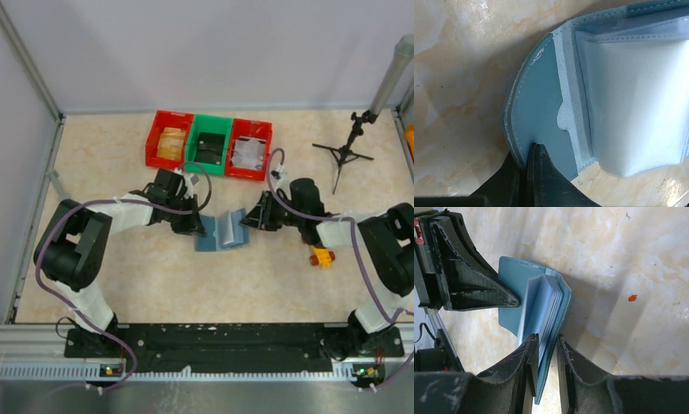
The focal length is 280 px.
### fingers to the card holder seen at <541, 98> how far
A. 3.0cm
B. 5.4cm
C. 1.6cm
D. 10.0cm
A

